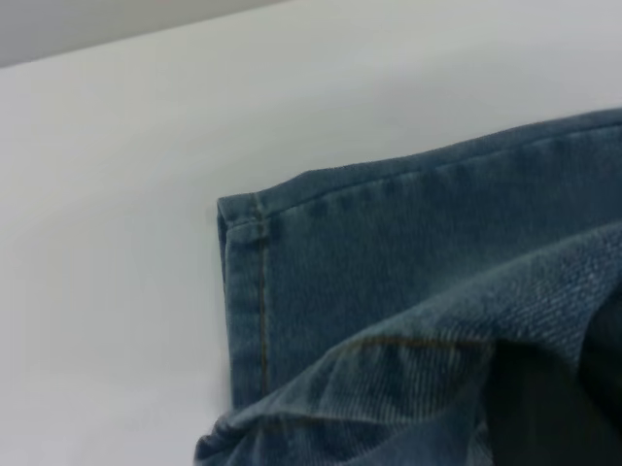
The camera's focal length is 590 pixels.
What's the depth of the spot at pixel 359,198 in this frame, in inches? 11.2 inches
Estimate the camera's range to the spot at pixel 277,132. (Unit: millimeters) 307 millimeters
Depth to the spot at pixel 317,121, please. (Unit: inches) 12.2 inches
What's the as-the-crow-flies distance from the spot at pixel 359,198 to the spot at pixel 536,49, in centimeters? 13.5 centimeters
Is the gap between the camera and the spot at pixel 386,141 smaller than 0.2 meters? No
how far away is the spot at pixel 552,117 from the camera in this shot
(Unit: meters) 0.308 meters
